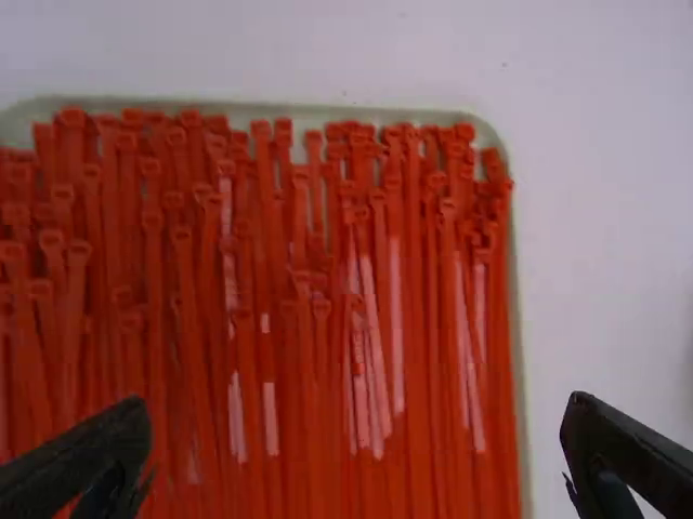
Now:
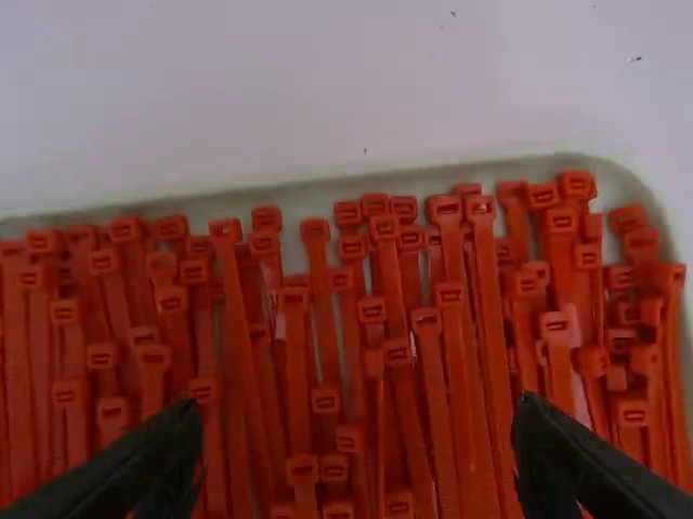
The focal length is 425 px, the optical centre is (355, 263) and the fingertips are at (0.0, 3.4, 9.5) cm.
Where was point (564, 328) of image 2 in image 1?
[452, 207]
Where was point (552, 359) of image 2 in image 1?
[445, 224]
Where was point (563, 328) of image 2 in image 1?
[452, 207]
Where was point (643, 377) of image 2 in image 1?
[488, 237]
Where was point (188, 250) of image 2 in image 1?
[232, 138]
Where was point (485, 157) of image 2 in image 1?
[417, 107]
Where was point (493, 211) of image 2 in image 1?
[419, 139]
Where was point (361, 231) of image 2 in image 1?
[341, 143]
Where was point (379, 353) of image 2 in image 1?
[350, 212]
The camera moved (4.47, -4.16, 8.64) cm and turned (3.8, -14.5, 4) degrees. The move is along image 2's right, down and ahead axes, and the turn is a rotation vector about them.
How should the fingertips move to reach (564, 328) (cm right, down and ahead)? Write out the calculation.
In image 1: (452, 207)
Lens distortion: small
Without the rotation = (452, 207) rotated by (-3.8, 14.5, -4) degrees = (570, 220)
Disparity in y = 220 - 328 = -108 px
Pixels from centre = 220 - 263 = -43 px
Depth = (focal length * move down - pixels from centre * move ahead) / disparity = (425 * (-4.16) - (-43) * 8.64) / (-108) = (-1768 - (-371.52)) / (-108) = -1396.48 / (-108) = 12.9 cm
Right of the camera = (x - centre x) * depth / focal length = (564 - 355) * 12.9 / 425 = 6.3 cm
Down from the camera = (y - centre y) * depth / focal length = (328 - 263) * 12.9 / 425 = 2.0 cm
From the fingertips = (right, down, depth) - fingertips = (6.3, 2.0, 12.9) - (0.0, 3.4, 9.5) = (6.3, -1.4, 3.4) cm
Would the fingertips close on that exact spot? no
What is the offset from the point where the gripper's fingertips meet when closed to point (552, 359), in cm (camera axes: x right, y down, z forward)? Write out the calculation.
In image 1: (445, 224)
Lens distortion: small
Without the rotation = (445, 224) rotated by (-3.8, 14.5, -4) degrees = (563, 239)
Disparity in y = 239 - 359 = -120 px
Pixels from centre = 239 - 263 = -24 px
Depth = (focal length * move down - pixels from centre * move ahead) / disparity = (425 * (-4.16) - (-24) * 8.64) / (-120) = (-1768 - (-207.36)) / (-120) = -1560.64 / (-120) = 13.0 cm
Right of the camera = (x - centre x) * depth / focal length = (552 - 355) * 13.0 / 425 = 6.0 cm
Down from the camera = (y - centre y) * depth / focal length = (359 - 263) * 13.0 / 425 = 2.9 cm
From the fingertips = (right, down, depth) - fingertips = (6.0, 2.9, 13.0) - (0.0, 3.4, 9.5) = (6.0, -0.5, 3.5) cm
Would the fingertips close on that exact spot? no
